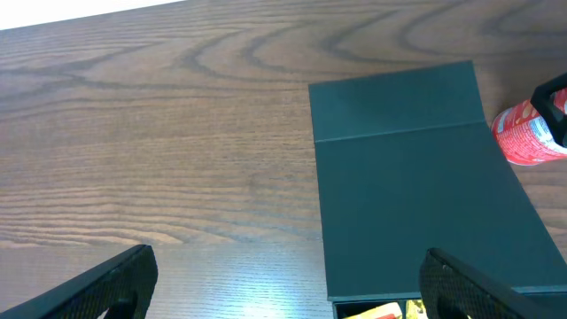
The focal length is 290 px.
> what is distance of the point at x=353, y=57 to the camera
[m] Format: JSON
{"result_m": 0.371}
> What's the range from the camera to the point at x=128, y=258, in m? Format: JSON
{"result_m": 0.081}
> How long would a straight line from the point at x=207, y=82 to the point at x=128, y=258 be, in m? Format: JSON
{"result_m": 0.352}
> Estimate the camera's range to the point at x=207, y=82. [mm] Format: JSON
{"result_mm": 400}
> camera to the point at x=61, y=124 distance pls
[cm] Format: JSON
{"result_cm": 43.0}
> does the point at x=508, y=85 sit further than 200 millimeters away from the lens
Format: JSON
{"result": true}
